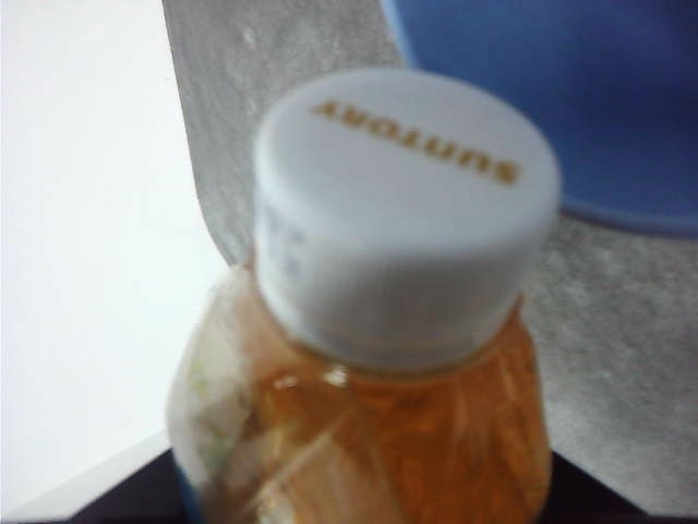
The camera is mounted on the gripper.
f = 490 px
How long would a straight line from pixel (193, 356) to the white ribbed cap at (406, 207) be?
~11.4 cm

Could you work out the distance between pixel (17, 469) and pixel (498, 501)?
I'd say 110.3 cm.

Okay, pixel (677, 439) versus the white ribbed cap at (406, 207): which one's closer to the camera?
That's the white ribbed cap at (406, 207).

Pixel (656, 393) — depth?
It's roughly 20.3 cm from the lens.

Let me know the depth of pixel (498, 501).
Estimated at 7.7 cm.

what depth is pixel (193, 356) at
I'd say 21.0 cm.

